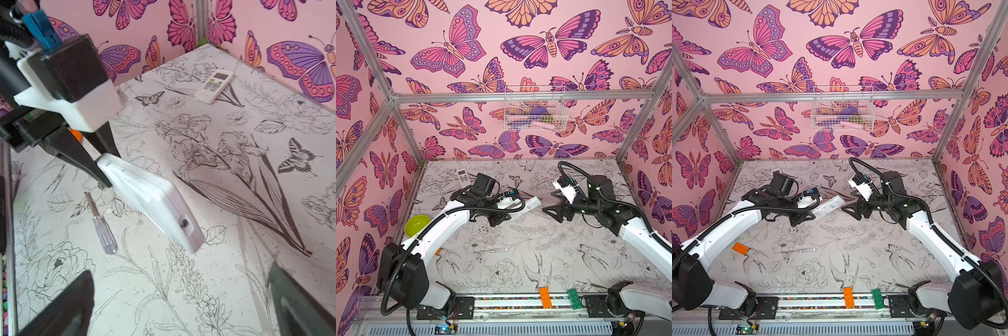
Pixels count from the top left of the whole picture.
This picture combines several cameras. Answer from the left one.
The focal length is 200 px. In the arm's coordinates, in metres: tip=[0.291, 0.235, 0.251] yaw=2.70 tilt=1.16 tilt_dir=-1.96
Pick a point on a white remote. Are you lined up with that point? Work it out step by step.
White remote: pixel (153, 203)
Spot straight below the gripper: (200, 322)
Gap right in the picture ≈ -0.014 m
Gap up in the picture ≈ 0.039 m
Picture right, in the arm's axes = (cos(yaw), sin(yaw)) = (cos(2.70), sin(2.70)) = (-0.904, 0.427)
Picture up, in the arm's axes = (-sin(yaw), cos(yaw)) = (-0.427, -0.904)
Move = gap right × picture right + gap up × picture up = -0.014 × (-0.904, 0.427) + 0.039 × (-0.427, -0.904) = (-0.004, -0.041) m
Goal = tip + move = (0.291, 0.235) + (-0.004, -0.041) = (0.287, 0.194) m
Distance to move = √((-0.004)² + (-0.041)²) = 0.041 m
Lined up (within 0.02 m)? 0.041 ≥ 0.02, so no
